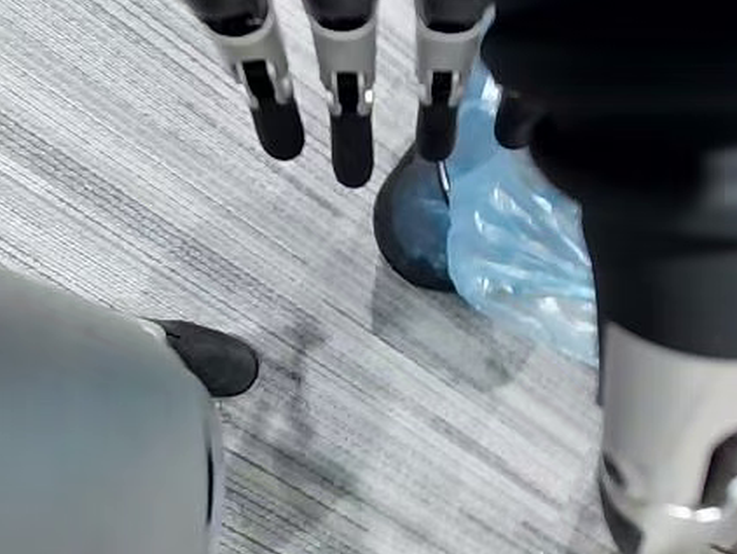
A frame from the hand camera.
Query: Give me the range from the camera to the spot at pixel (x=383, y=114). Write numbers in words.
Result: Sixty-one centimetres.
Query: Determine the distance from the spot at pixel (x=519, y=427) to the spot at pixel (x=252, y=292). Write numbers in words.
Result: Thirty-five centimetres.
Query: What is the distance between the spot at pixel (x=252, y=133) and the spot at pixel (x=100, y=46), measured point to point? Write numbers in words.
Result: Sixteen centimetres.
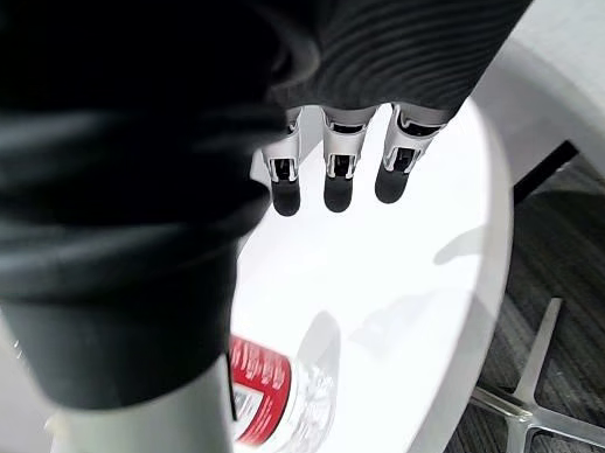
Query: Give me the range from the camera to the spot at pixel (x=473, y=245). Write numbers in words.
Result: Nineteen centimetres.
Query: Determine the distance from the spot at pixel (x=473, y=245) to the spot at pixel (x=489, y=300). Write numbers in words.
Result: Three centimetres.
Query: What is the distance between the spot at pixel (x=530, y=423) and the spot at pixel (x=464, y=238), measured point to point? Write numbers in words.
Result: Fifty-five centimetres.
